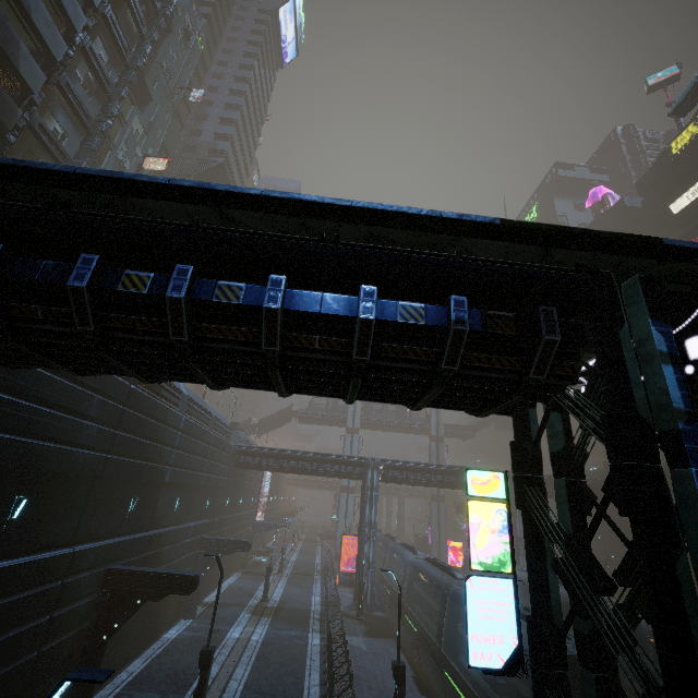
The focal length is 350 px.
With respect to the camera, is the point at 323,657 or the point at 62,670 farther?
the point at 323,657

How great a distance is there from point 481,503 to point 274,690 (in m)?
16.8

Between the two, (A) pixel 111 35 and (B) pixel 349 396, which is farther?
(A) pixel 111 35

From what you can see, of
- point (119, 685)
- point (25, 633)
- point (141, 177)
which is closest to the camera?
point (141, 177)

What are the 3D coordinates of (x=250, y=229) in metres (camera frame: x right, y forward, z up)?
(-1.57, 5.56, 1.90)

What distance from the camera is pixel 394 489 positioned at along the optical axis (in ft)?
260

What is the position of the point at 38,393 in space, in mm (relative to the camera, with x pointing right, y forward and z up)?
(-8870, 9977, -1263)

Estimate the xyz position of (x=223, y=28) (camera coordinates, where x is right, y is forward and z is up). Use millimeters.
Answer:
(-19141, 53031, 48640)

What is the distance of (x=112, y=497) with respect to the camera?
47.3ft

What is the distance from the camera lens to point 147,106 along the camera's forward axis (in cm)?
3469

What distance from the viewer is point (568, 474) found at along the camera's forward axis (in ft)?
22.6

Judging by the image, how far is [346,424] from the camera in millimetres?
60781

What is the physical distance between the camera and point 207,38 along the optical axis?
48500 millimetres

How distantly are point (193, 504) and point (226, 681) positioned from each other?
10133 mm

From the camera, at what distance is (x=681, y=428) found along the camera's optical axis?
4.68 metres

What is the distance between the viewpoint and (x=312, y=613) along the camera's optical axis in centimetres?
2703

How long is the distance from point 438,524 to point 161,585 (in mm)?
46959

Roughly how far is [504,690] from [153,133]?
4919cm

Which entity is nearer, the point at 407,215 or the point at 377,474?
the point at 407,215

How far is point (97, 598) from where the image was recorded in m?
13.8

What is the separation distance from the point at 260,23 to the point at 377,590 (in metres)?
79.8

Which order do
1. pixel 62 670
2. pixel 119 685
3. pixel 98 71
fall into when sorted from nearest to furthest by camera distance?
pixel 62 670 < pixel 119 685 < pixel 98 71

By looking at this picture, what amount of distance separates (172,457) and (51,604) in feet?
27.1
